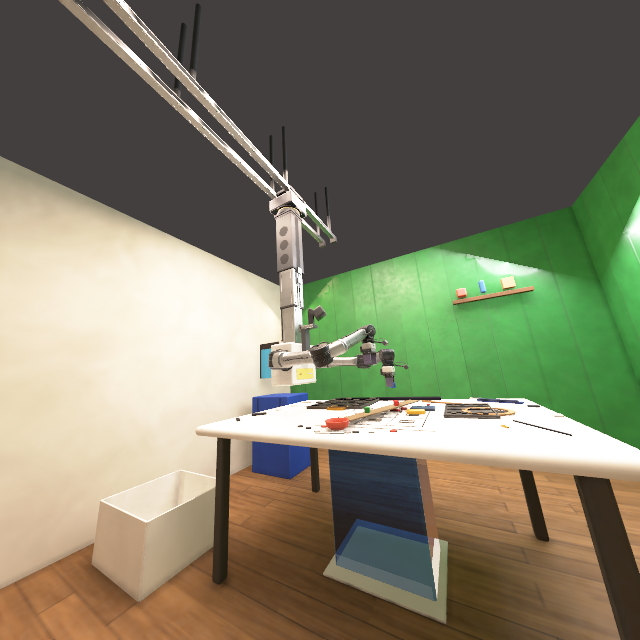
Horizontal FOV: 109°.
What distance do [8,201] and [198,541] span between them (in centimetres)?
239.5

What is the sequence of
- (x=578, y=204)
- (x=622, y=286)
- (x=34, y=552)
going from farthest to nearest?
(x=578, y=204)
(x=622, y=286)
(x=34, y=552)

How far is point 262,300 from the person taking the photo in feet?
10.98

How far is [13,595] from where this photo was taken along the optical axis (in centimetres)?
115.0

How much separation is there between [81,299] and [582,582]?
3251 mm

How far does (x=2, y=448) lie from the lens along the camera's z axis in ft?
4.16

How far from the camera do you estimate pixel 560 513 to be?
1.48m

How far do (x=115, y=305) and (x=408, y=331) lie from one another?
2.93m

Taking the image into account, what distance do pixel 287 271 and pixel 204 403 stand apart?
5.392 ft

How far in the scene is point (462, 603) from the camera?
96.4cm

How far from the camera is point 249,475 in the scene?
2397 millimetres

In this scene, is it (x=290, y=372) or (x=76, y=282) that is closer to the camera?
(x=290, y=372)

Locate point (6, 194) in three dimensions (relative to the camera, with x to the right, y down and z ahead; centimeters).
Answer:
(-197.2, -78.9, 143.4)

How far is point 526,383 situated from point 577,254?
4.386 ft

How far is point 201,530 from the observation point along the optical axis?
1.35m

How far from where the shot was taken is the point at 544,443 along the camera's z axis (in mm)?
666

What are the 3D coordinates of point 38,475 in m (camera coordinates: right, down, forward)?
(-1.675, 0.925, 1.357)

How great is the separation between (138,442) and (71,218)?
1764 mm

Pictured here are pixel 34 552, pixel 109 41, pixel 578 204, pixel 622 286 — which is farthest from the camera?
pixel 578 204

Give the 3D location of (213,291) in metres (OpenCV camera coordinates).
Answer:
(-1.233, -0.330, 2.639)

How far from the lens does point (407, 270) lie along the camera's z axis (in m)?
2.98

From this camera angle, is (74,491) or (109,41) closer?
(109,41)

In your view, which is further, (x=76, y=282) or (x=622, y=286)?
(x=622, y=286)
